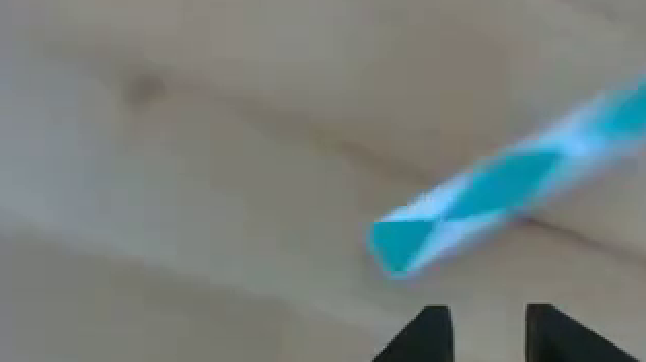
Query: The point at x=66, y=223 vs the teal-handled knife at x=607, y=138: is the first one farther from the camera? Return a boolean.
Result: True
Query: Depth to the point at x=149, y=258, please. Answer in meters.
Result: 0.175 m.
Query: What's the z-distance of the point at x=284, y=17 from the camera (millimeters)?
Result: 157 mm.
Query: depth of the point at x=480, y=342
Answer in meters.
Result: 0.168 m.
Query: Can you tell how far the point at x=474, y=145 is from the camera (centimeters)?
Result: 15.7 cm.
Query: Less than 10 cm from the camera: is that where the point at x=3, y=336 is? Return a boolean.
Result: False
